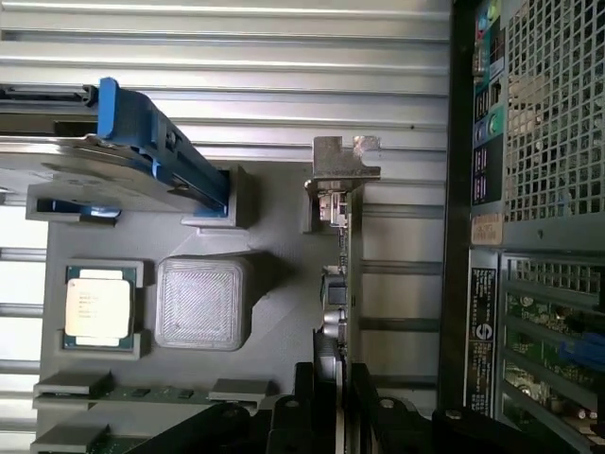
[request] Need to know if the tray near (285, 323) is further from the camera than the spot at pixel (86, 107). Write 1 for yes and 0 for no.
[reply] 1
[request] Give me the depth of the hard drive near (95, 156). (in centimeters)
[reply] 12 centimeters
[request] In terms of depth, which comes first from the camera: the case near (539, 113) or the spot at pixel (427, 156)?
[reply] the case near (539, 113)
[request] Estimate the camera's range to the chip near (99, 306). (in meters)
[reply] 0.24 meters
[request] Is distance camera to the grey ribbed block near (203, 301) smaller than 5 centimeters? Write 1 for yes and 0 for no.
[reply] 0
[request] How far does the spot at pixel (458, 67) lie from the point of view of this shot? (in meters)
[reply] 0.24 meters
